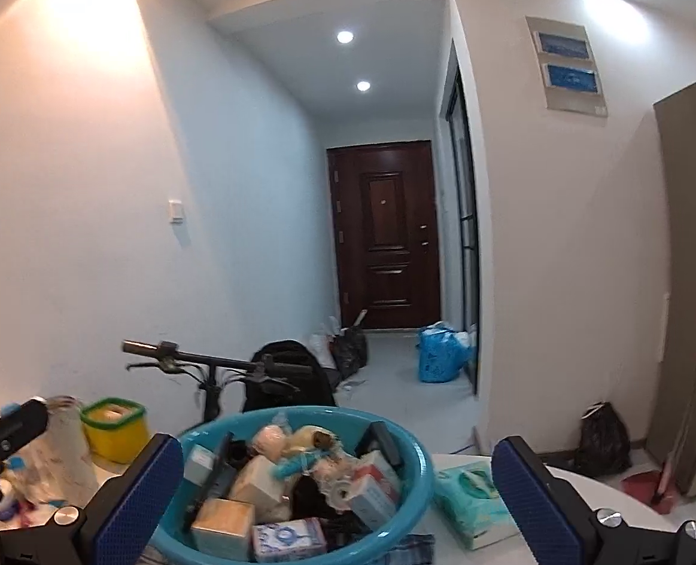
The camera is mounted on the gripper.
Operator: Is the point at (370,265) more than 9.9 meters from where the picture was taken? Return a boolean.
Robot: False
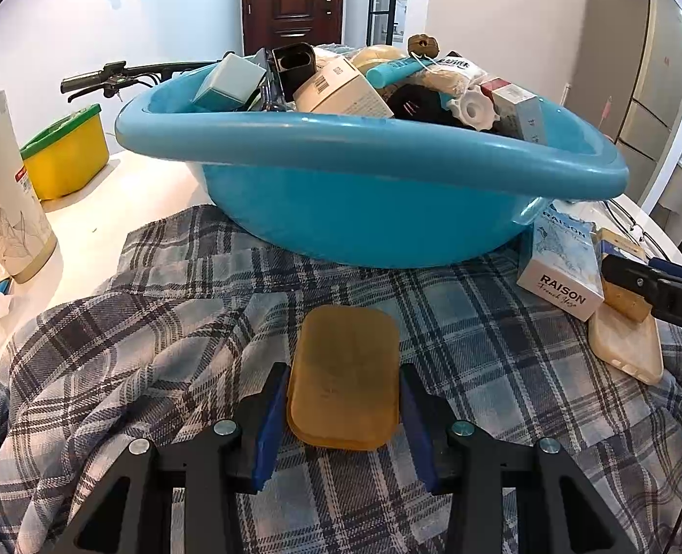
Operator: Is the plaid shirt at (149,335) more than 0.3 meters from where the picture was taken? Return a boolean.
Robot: False
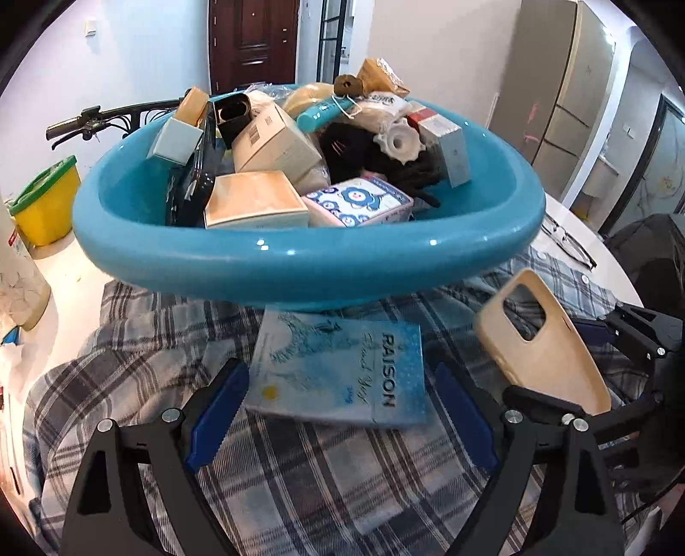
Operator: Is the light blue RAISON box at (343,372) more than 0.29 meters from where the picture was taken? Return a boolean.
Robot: False
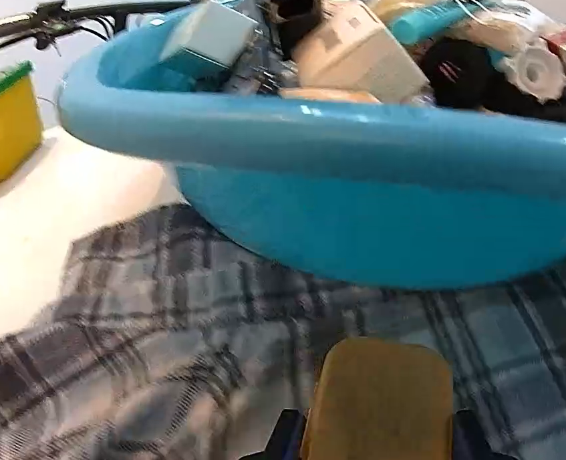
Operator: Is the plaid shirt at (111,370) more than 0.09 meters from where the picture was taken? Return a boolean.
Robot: True
